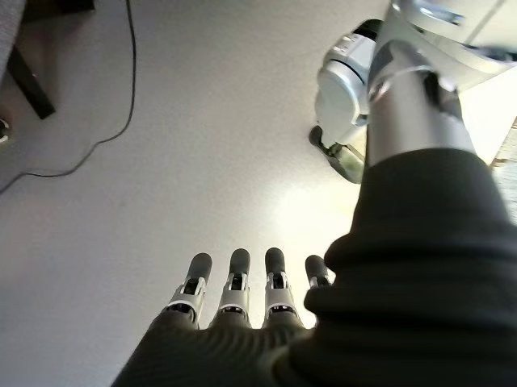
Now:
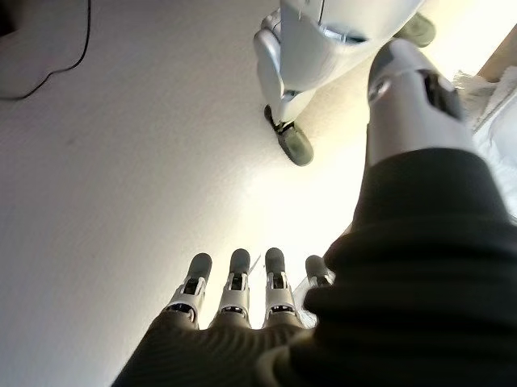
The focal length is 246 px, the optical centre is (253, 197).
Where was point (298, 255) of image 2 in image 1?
hidden
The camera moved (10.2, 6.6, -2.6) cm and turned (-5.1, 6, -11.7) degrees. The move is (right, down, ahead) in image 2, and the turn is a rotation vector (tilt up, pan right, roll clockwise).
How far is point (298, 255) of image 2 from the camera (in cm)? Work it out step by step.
Same point in image 1: hidden, so can't triangulate
Estimated depth ~ 59.0 cm
